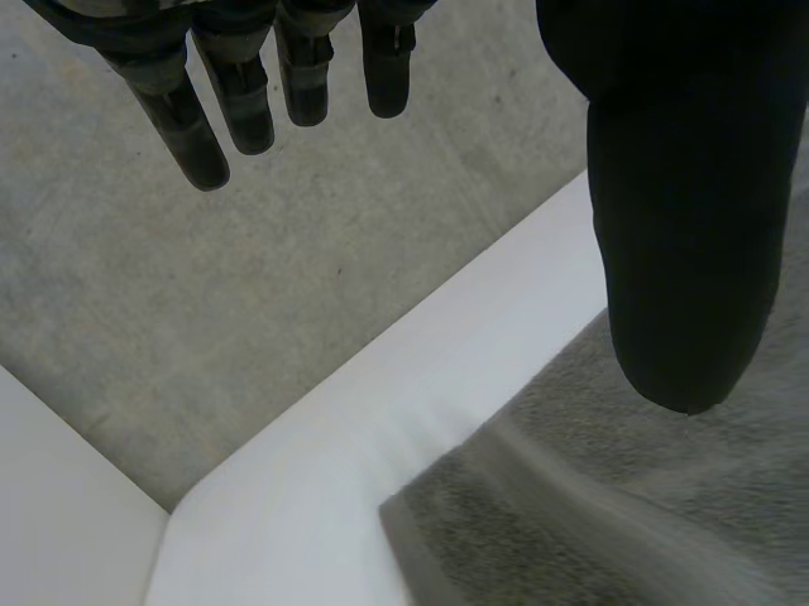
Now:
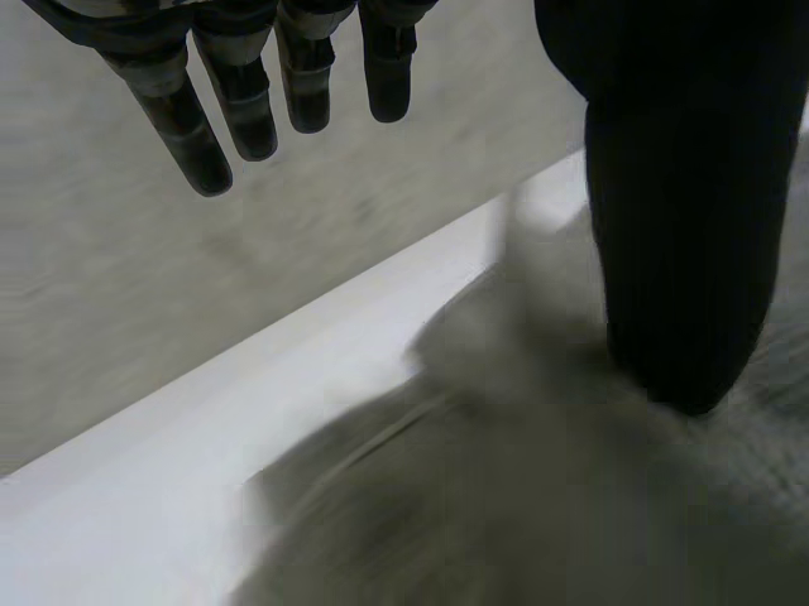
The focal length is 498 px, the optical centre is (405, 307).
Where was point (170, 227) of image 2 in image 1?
[436, 149]
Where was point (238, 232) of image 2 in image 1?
[487, 145]
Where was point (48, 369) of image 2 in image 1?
[371, 274]
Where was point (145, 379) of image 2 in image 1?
[434, 275]
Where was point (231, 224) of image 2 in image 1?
[481, 138]
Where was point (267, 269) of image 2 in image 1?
[512, 173]
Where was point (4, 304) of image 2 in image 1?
[338, 228]
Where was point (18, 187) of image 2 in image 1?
[333, 136]
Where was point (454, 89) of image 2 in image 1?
out of view
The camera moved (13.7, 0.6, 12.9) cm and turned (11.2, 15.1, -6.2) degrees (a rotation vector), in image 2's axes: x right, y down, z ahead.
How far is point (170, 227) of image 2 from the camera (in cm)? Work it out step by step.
Same point in image 1: (436, 149)
Lens distortion: small
With the camera's turn undone = (436, 149) rotated by (-11.2, -15.1, 6.2) degrees = (316, 247)
Parallax in x = 316 - 170 = 146 px
Pixels from centre = 316 - 405 = -89 px
Depth = (focal length * move right - pixels from centre * move ahead) / parallax = (498 * 13.7 - (-89) * 12.9) / 146 = (6822.6 - (-1148.1)) / 146 = 7970.7 / 146 = 54.6 cm
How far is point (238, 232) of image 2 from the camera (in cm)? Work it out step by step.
Same point in image 1: (487, 145)
Lens distortion: small
With the camera's turn undone = (487, 145) rotated by (-11.2, -15.1, 6.2) degrees = (365, 251)
Parallax in x = 365 - 238 = 127 px
Pixels from centre = 365 - 405 = -40 px
Depth = (focal length * move right - pixels from centre * move ahead) / parallax = (498 * 13.7 - (-40) * 12.9) / 127 = (6822.6 - (-516)) / 127 = 7338.6 / 127 = 57.8 cm
